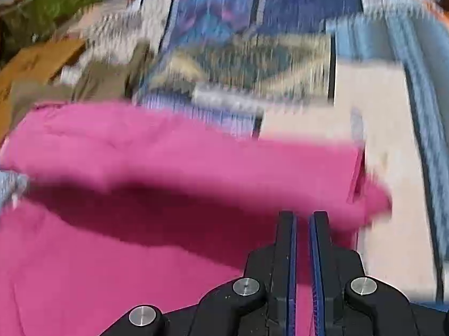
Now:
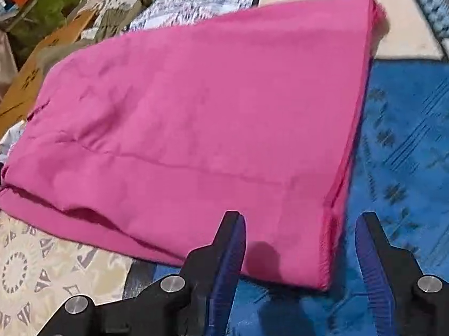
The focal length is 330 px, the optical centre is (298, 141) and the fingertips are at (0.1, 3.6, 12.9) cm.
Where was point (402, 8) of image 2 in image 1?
[410, 211]
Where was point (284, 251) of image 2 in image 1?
out of view
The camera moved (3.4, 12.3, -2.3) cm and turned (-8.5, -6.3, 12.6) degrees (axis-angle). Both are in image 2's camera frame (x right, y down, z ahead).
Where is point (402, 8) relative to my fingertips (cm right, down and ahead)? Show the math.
Same point in image 1: (410, 211)
Lens distortion: too large to triangulate
Depth ≈ 28.5 cm
Right of the camera ≈ 10.0 cm
Down from the camera ≈ -12.7 cm
From the fingertips = (right, down, depth) − fingertips = (10.0, -12.7, 28.5) − (0.1, 3.6, 12.9) = (9.9, -16.3, 15.6) cm
Is that point where the fingertips would close? no
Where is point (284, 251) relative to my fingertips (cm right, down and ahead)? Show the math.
Same point in image 1: out of view, so can't triangulate
Depth ≈ 14.0 cm
Right of the camera ≈ -0.6 cm
Down from the camera ≈ 4.9 cm
From the fingertips = (right, down, depth) − fingertips = (-0.6, 4.9, 14.0) − (0.1, 3.6, 12.9) = (-0.7, 1.3, 1.1) cm
Is that point where the fingertips would close? maybe
